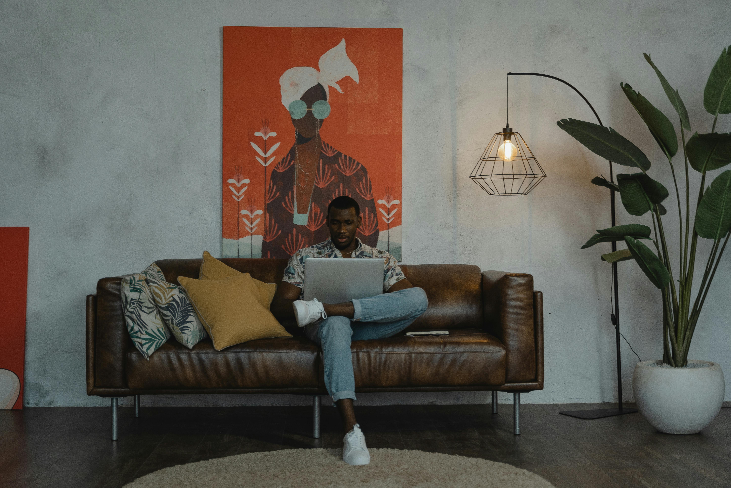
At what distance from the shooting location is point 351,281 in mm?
2465

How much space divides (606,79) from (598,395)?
1856mm

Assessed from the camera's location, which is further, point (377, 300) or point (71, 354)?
point (71, 354)

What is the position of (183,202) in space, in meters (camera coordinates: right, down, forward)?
(-1.04, -0.24, 3.22)

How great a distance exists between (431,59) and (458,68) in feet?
0.54

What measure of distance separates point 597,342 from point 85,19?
348 centimetres

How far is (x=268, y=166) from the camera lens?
323cm

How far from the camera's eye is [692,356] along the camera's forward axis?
3289 mm

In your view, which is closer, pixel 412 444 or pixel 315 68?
pixel 412 444

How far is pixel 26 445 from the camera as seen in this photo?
2408 mm

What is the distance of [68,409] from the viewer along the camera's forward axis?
3.06 m

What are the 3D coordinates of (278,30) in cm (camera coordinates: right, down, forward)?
(-50, -123, 323)

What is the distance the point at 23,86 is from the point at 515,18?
2856 millimetres

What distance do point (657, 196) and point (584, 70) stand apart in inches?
38.7

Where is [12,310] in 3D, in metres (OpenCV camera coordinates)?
(-1.97, 0.37, 3.13)

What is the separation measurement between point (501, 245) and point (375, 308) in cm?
118

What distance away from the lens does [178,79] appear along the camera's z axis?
10.6 feet

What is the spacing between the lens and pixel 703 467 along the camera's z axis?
2121 mm

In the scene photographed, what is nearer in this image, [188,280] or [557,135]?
[188,280]

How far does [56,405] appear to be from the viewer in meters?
3.12

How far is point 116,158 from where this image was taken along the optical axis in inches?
126
